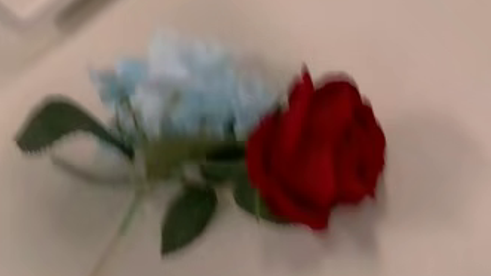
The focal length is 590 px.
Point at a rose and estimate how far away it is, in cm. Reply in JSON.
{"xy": [324, 146], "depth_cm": 30.1}
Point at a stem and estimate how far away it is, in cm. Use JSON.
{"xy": [134, 205], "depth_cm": 45.0}
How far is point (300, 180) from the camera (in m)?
0.313
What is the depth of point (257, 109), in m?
0.351
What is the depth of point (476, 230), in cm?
30.5
